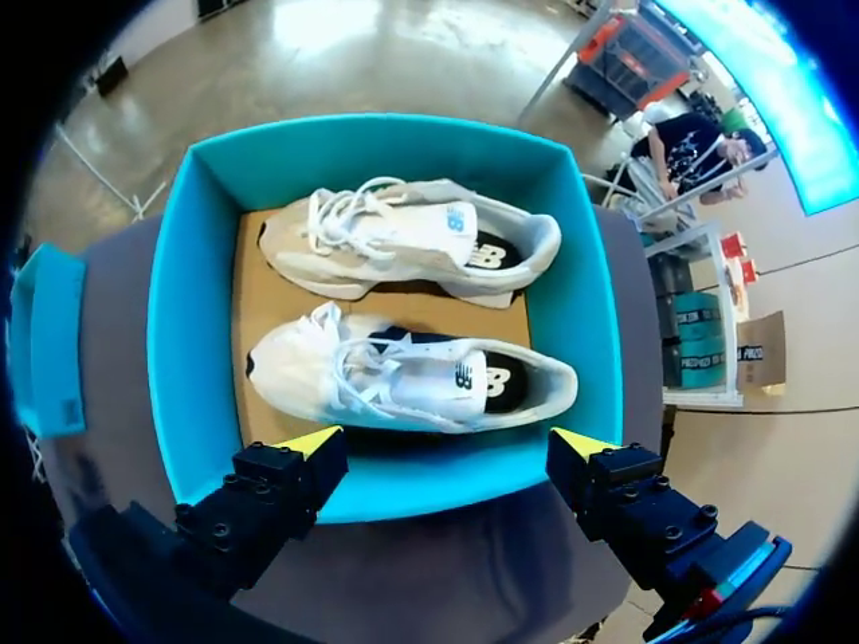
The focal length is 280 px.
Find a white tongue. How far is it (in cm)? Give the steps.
Position in the image: (446, 388)
Opposite edges: (392, 385), (486, 385)
Size in the image = 486 − 392 = 94 px
Real size ≈ 6.6 cm
Distance from the camera = focal length × real size / size in the image = 280 × 6.6 / 94 = 19.7 cm
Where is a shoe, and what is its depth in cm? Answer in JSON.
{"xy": [332, 368], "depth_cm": 19.6}
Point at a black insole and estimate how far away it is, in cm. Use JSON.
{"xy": [493, 254], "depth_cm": 28.9}
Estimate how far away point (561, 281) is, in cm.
27.5
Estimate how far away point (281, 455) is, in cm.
6.9
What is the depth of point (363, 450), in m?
0.263
